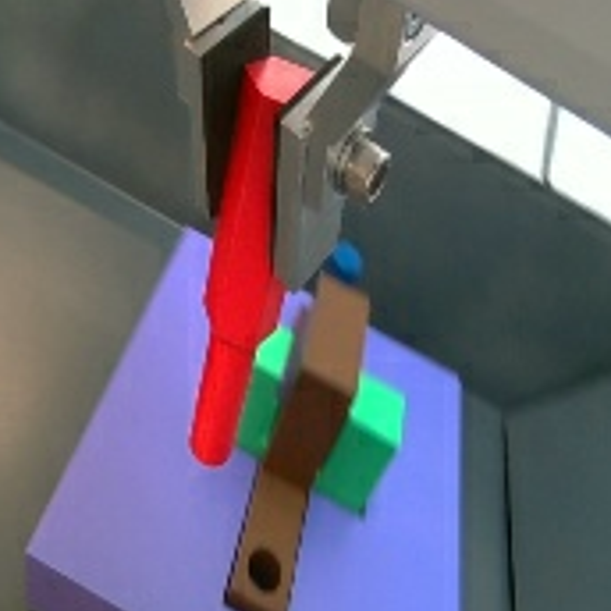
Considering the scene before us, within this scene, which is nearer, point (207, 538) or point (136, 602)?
point (136, 602)

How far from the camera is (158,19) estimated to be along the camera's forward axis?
0.455 m

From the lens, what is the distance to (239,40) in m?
0.129

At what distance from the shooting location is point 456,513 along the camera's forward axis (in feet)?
1.214

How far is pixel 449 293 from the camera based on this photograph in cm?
50.3

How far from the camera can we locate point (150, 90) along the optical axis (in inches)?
18.73

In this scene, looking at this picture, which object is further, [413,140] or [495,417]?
[495,417]

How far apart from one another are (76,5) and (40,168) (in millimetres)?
113

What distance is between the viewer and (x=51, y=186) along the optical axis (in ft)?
1.571

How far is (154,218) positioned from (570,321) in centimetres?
36.8

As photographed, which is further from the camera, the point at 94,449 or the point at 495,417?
the point at 495,417

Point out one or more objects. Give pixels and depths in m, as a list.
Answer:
- peg [225,293]: 0.156 m
- board [140,527]: 0.283 m

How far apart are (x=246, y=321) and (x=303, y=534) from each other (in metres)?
0.186

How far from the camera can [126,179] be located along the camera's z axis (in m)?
0.507

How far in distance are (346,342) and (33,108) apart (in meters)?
0.370

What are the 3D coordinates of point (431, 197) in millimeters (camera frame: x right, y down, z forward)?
(103, -67, 478)

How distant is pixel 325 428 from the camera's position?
0.966 ft

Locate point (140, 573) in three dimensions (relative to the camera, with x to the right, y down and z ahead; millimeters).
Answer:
(-84, 102, 270)
